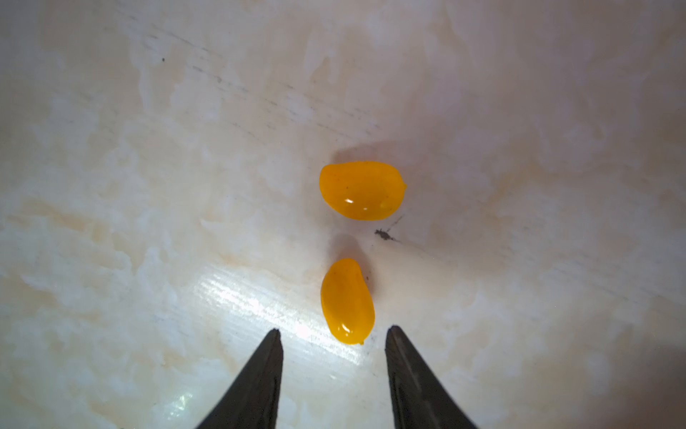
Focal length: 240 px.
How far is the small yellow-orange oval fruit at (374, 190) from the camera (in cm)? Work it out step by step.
Actual span ≈ 3.8 cm
Edge pixels: (321, 190), (404, 190)
Span in pixels = 404 − 321 = 83 px
Depth = focal length × actual span ÷ span in pixels = 240 × 3.8 ÷ 83 = 11.0 cm
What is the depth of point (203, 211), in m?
0.13
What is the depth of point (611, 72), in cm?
11.3
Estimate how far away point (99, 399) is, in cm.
15.1
